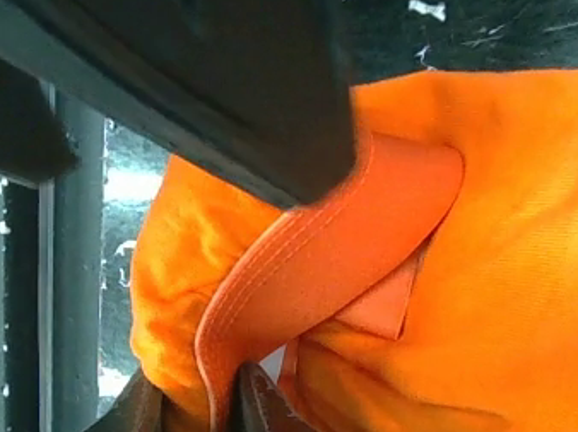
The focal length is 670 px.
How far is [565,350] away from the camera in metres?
0.12

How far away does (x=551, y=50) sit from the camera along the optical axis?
0.14m

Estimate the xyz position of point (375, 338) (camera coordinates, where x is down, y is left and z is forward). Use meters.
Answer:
(0.025, -0.018, 0.138)

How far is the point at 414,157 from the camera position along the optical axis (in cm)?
12.4

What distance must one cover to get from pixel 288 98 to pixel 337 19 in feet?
0.04

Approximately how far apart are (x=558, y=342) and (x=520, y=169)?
3.2 cm

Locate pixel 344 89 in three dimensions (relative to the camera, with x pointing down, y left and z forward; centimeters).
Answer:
(-1.6, -0.7, 9.2)

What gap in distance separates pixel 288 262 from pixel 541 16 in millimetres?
67

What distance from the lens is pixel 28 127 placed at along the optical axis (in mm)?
145

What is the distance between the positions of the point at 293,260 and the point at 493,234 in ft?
0.12

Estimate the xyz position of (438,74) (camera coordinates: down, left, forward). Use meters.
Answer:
(-0.027, -0.028, 0.137)

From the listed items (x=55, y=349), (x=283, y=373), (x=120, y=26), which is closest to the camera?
(x=120, y=26)

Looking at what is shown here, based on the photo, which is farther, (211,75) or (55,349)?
(55,349)

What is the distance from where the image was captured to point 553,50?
0.13 metres

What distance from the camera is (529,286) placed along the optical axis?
0.12m

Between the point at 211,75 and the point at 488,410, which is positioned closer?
the point at 211,75

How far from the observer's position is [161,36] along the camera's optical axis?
0.07 meters

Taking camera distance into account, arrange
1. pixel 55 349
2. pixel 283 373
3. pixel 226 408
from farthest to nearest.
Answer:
pixel 55 349, pixel 283 373, pixel 226 408

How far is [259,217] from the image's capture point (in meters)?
0.12

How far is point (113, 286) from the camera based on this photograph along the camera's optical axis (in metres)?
0.19

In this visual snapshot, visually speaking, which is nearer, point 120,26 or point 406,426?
point 120,26

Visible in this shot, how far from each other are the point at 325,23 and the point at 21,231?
0.537 ft

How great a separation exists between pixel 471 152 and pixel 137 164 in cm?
9.2
